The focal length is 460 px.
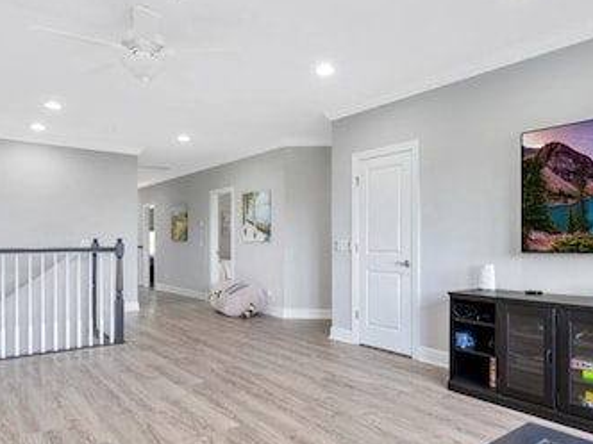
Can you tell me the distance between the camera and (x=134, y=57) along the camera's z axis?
3235 mm

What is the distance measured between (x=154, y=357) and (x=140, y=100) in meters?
2.65

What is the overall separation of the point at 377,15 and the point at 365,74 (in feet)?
3.49

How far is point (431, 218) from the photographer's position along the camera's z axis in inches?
163

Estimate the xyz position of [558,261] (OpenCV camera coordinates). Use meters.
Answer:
(1.88, 0.28, 3.18)

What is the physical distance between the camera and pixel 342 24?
319 cm

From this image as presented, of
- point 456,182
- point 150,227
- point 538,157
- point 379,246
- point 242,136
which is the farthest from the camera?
point 150,227

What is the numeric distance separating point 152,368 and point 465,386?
2637mm

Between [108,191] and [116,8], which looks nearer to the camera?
[116,8]

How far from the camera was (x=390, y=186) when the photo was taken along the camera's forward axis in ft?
15.1

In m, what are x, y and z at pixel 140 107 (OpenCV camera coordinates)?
(-1.70, -1.25, 5.29)

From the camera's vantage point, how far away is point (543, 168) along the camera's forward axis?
127 inches

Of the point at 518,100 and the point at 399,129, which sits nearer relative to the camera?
the point at 518,100

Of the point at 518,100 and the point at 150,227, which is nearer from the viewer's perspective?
the point at 518,100

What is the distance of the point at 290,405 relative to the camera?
311 cm

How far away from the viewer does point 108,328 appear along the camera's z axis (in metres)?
6.01

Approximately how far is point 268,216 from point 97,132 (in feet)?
8.72

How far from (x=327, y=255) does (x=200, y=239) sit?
3.14 meters

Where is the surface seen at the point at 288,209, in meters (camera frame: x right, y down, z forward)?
(-0.09, -0.17, 6.84)

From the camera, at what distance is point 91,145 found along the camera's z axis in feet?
23.3

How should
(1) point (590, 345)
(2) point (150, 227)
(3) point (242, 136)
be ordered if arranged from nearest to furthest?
(1) point (590, 345), (3) point (242, 136), (2) point (150, 227)

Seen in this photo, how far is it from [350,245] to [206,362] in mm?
1937

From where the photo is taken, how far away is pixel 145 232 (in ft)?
38.8
